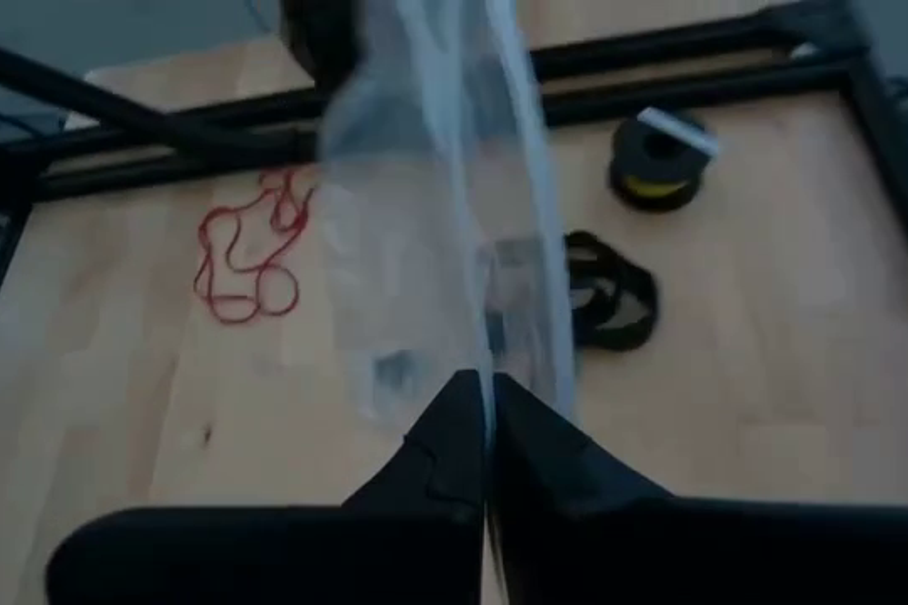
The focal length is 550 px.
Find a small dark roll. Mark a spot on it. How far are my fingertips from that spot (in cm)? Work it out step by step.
Where the fingertips would meet: at (480, 397), depth ≈ 10.9 cm
Small dark roll: at (658, 165), depth ≈ 37.9 cm
Ahead = object depth - fingertip depth = 37.9 - 10.9 = 27.0 cm
Right of the fingertips ≈ 15.1 cm
Down from the fingertips ≈ -11.6 cm
Straight-line distance = sqrt(ahead^2 + right^2 + down^2) = sqrt(27.0^2 + 15.1^2 + (-11.6)^2) = 33.0 cm
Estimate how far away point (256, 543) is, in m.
0.035
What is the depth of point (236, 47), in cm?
58.4
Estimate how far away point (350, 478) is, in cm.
35.6
